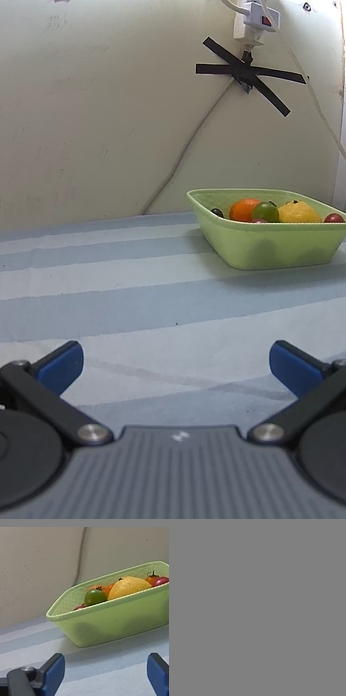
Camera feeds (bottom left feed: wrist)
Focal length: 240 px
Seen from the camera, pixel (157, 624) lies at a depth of 28.4 cm.
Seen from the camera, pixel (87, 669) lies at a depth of 25.7 cm.
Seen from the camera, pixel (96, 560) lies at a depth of 53.2 cm.
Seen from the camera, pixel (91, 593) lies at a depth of 31.3 cm.
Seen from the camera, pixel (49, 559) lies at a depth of 53.8 cm.
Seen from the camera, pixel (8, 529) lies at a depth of 51.8 cm.
